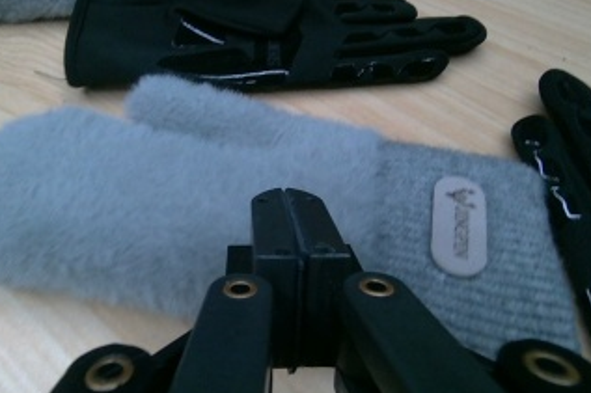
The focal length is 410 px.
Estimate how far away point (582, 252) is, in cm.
14.5
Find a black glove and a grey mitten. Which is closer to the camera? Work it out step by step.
Black glove: pixel (237, 28), depth ~ 21.2 cm
Grey mitten: pixel (99, 202), depth ~ 14.5 cm
Compare the depths: 14.5 < 21.2
Closer to the camera: grey mitten
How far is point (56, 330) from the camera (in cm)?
14.6
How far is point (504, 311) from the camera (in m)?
0.12
